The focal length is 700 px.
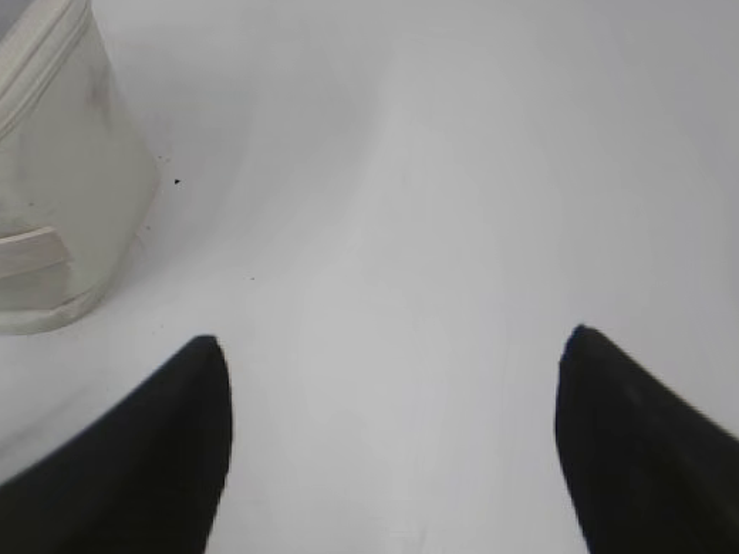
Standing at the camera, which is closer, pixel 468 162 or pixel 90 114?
pixel 90 114

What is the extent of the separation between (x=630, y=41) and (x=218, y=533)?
1.407 ft

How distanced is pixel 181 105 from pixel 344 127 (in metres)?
0.112

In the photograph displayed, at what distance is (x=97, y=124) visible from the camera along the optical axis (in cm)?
35.0

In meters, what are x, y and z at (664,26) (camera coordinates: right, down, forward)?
(0.223, -0.190, 0.513)

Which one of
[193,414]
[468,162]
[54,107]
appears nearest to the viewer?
[193,414]

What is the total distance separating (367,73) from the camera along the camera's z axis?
490 millimetres

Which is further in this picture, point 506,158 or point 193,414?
point 506,158

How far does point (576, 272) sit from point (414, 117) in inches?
6.07

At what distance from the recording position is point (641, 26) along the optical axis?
1.683 ft

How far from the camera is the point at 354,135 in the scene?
458 mm

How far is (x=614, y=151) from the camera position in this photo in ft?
1.463

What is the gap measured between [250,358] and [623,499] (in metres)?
0.295

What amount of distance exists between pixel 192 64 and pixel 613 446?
1.524ft

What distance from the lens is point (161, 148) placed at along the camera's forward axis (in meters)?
0.453

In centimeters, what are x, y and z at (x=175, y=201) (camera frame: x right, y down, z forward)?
(-11.8, -4.6, 43.0)

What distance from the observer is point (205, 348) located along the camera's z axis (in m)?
0.113

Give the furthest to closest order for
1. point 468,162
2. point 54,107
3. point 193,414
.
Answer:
1. point 468,162
2. point 54,107
3. point 193,414

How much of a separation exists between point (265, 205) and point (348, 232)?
55mm

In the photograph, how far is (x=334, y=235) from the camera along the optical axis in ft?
1.358

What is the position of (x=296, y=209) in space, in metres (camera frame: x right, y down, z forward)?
(-0.044, -0.041, 0.425)

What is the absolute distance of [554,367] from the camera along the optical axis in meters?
0.365

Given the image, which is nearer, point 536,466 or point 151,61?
point 536,466
